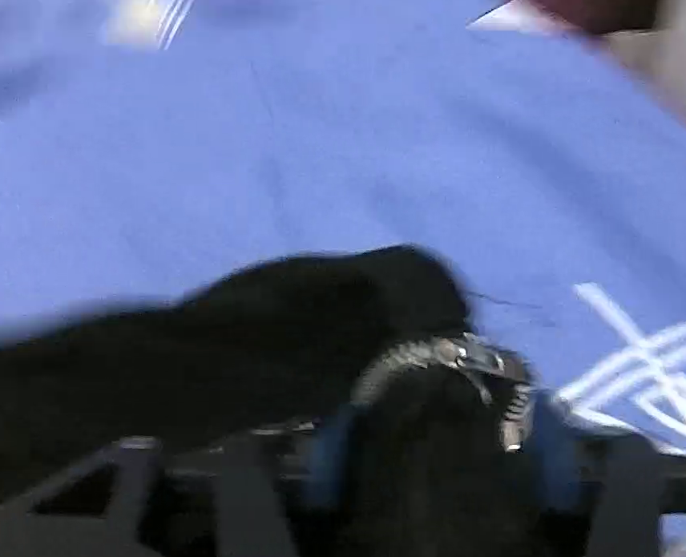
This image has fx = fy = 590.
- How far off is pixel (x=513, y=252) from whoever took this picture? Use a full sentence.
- The distance from the camera to pixel (x=513, y=252) comes out to 183 mm.
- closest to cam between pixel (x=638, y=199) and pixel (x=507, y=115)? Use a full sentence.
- Of pixel (x=638, y=199) and pixel (x=507, y=115), the lower depth value goes to pixel (x=638, y=199).
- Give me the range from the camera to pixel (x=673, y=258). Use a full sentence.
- From the viewpoint of this photo, pixel (x=673, y=258) is 180 mm away.
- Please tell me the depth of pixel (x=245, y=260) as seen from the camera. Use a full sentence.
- The scene depth at pixel (x=245, y=260) is 186 mm.
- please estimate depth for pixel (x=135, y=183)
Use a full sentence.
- The depth of pixel (x=135, y=183) is 230 mm.
